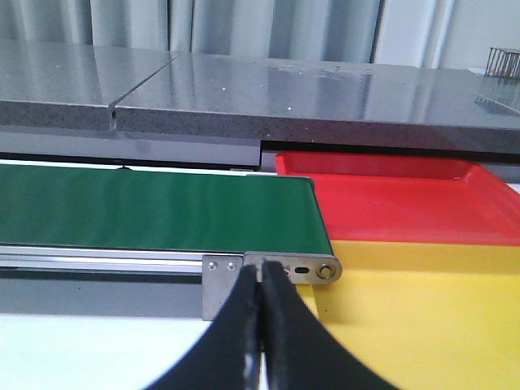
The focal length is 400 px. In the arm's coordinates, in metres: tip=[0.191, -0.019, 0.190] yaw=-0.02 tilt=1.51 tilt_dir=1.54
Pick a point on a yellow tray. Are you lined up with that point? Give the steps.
Yellow tray: pixel (426, 313)
Where the gripper would land if lowered vertically: below the image
Error right in the image ≈ 0.156 m
Error up in the image ≈ 0.194 m
Image right, in the arm's axes = (cos(yaw), sin(yaw)) = (cos(-0.02), sin(-0.02)) = (1.000, -0.020)
Image up, in the arm's axes = (-sin(yaw), cos(yaw)) = (0.020, 1.000)
Move = error right × image right + error up × image up = 0.156 × (1.000, -0.020) + 0.194 × (0.020, 1.000) = (0.160, 0.191) m
Goal = tip + move = (0.191, -0.019) + (0.160, 0.191) = (0.351, 0.172) m
Length of the move = √(0.160² + 0.191²) = 0.249 m
Lined up (within 0.02 m)? 0.249 ≥ 0.02, so no
